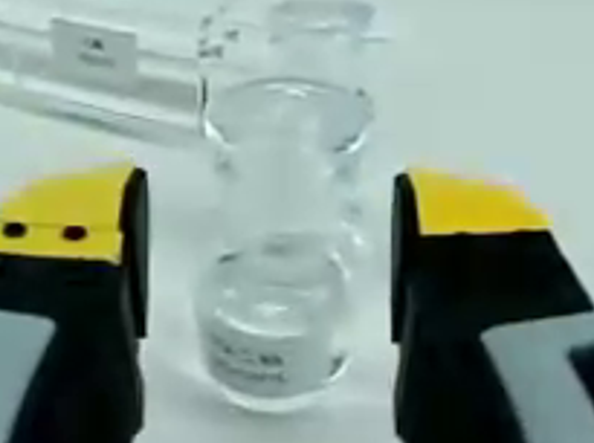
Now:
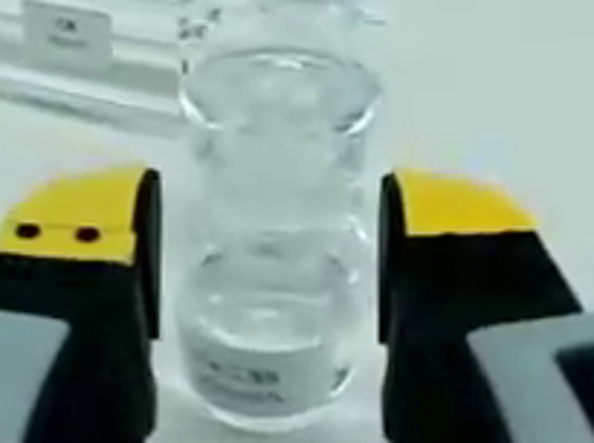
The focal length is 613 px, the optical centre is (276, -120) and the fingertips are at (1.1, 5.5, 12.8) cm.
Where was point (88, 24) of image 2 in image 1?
[114, 43]
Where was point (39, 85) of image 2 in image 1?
[68, 99]
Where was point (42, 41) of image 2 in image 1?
[71, 59]
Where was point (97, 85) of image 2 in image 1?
[123, 100]
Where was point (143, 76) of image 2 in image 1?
[166, 92]
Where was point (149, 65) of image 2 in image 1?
[171, 80]
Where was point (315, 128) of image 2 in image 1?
[318, 148]
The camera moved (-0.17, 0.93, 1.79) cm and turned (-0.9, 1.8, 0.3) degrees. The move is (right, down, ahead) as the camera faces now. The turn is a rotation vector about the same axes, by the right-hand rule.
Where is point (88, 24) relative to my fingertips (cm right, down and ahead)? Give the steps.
Same point in image 1: (114, 43)
Lens distortion: large, but it mostly cancels out here
Without the rotation = (114, 43) rotated by (0.9, -1.8, -0.3) degrees = (95, 35)
Shift in y = 35 - 24 = 11 px
Pixels from centre = 35 - (-120) = 155 px
Depth = (focal length · move down - pixels from centre · move ahead) / shift = (613 · 0.93 - 155 · 1.79) / 11 = (570.09 - 277.45) / 11 = 292.64 / 11 = 26.6 cm
Right of the camera ≈ -8.6 cm
Down from the camera ≈ 6.6 cm
Offset = (right, down, depth) - fingertips = (-8.6, 6.6, 26.6) - (1.1, 5.5, 12.8) = (-9.7, 1.1, 13.8) cm
Is that point where the fingertips would close? no
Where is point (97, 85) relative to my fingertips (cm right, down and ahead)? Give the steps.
Same point in image 1: (123, 100)
Lens distortion: too large to triangulate
Estimated depth ≈ 27.8 cm
Right of the camera ≈ -8.8 cm
Down from the camera ≈ 10.0 cm
Offset = (right, down, depth) - fingertips = (-8.8, 10.0, 27.8) - (1.1, 5.5, 12.8) = (-9.9, 4.5, 15.0) cm
Is that point where the fingertips would close? no
